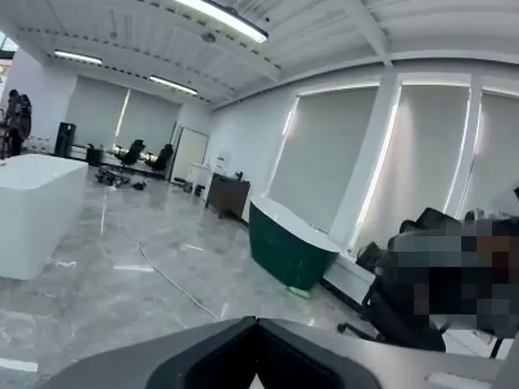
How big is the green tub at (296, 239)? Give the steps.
Actual span ≈ 99.5 cm
Edge pixels: (249, 221), (323, 273)
Apparent span = √((323 − 249)² + (273 − 221)²) = 90 px
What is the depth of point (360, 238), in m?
2.09
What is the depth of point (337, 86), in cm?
238.8
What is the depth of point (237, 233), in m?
3.06
